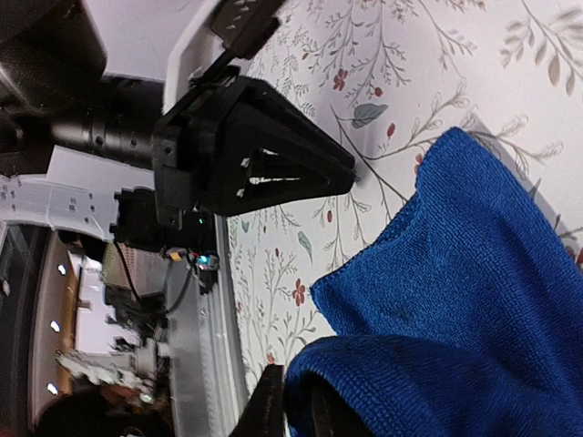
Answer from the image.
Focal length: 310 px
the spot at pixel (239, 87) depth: 0.16m
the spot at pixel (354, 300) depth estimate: 0.17m
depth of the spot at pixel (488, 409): 0.07m
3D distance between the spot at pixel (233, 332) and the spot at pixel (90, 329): 3.19m
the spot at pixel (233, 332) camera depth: 0.34m
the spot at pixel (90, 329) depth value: 2.59m
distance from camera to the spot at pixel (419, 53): 0.15m
